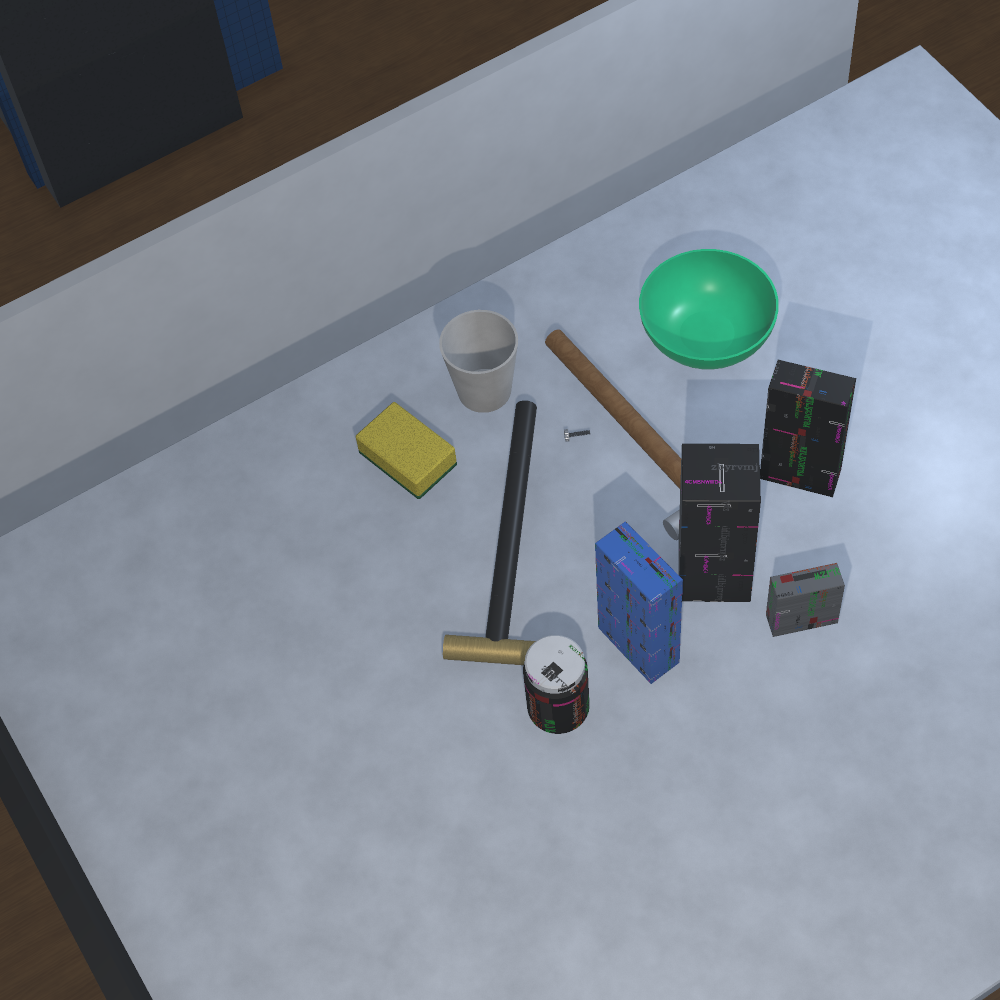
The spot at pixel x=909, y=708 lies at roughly 2.04 m from the camera.
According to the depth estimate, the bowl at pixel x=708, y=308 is 2.32 m from the camera.
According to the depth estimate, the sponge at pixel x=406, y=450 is 2.20 m from the camera.
